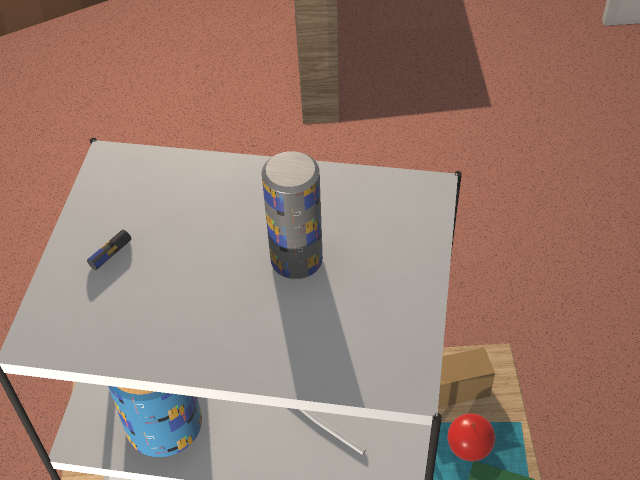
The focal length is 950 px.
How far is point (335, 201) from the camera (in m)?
1.02
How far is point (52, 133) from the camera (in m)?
3.16
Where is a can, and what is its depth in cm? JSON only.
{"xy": [293, 214], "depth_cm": 87.3}
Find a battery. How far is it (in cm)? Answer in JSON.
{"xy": [109, 249], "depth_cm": 96.7}
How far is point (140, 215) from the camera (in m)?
1.01
